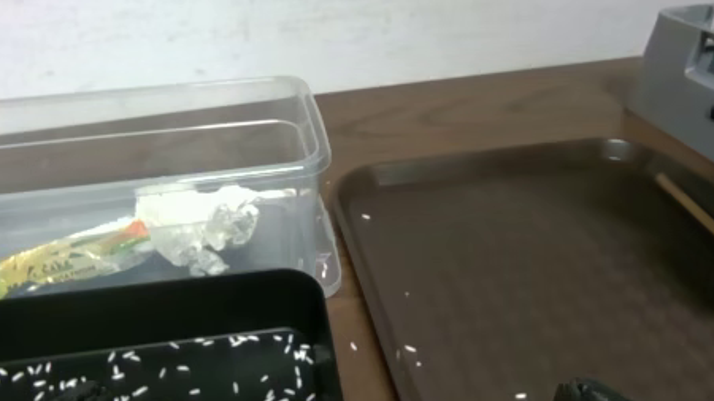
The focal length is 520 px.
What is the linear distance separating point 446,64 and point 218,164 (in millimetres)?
351

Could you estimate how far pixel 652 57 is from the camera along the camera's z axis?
54.7 centimetres

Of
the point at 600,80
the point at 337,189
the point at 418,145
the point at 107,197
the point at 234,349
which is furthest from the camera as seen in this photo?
the point at 600,80

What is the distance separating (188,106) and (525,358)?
286 millimetres

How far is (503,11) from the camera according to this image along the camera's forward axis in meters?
0.629

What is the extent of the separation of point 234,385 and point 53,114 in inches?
9.38

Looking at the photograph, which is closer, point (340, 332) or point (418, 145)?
point (340, 332)

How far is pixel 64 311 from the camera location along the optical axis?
0.279m

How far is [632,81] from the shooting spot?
0.648m

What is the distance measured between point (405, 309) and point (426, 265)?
4.6 cm

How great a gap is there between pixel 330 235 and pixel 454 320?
0.108 meters

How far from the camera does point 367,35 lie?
59.6cm

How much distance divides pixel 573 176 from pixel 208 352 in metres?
0.339

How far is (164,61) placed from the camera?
54.7cm

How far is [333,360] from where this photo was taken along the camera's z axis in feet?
0.829

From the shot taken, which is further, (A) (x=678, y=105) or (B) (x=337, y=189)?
(A) (x=678, y=105)

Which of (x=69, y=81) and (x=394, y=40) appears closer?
(x=69, y=81)

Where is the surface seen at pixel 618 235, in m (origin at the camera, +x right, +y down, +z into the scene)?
(0.193, 0.026, 0.391)

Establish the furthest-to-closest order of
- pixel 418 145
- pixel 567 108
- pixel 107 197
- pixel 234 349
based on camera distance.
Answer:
pixel 567 108 > pixel 418 145 > pixel 234 349 > pixel 107 197

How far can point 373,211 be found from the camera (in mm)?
412

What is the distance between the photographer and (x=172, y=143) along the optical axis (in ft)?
1.279

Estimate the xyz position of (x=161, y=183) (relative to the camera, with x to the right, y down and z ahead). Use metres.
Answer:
(-0.103, -0.009, 0.266)

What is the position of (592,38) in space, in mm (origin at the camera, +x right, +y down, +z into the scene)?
(300, -206, 683)
